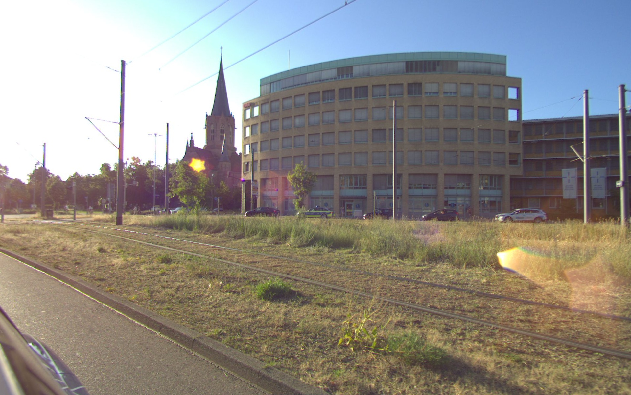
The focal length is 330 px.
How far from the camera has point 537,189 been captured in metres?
56.3

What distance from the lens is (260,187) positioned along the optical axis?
6238 cm

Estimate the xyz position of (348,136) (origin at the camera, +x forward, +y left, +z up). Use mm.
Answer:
(53926, -6256, 9604)

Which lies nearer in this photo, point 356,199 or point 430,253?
point 430,253

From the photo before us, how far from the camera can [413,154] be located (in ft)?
169

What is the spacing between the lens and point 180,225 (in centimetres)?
1834

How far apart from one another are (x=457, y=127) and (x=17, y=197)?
95352 millimetres

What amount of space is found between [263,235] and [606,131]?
6499 centimetres

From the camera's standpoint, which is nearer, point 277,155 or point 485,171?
point 485,171

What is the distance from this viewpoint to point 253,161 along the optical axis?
2262 inches

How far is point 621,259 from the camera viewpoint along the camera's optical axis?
689cm

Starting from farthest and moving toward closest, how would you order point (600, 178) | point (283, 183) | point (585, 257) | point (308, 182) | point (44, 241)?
1. point (283, 183)
2. point (600, 178)
3. point (308, 182)
4. point (44, 241)
5. point (585, 257)

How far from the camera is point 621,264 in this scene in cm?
628

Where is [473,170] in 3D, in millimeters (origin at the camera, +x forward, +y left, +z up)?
(51249, -25368, 4002)

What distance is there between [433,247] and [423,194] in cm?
4412

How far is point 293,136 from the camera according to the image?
58.0 meters

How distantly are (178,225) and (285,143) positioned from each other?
41824 millimetres

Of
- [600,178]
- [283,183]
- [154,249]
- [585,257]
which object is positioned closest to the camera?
[585,257]

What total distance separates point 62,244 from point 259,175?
5147 centimetres

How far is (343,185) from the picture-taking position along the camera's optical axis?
196ft

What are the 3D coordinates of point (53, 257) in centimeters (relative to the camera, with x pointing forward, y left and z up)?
(840, 659, -151)

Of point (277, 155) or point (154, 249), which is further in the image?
point (277, 155)

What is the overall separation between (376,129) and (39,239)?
1831 inches
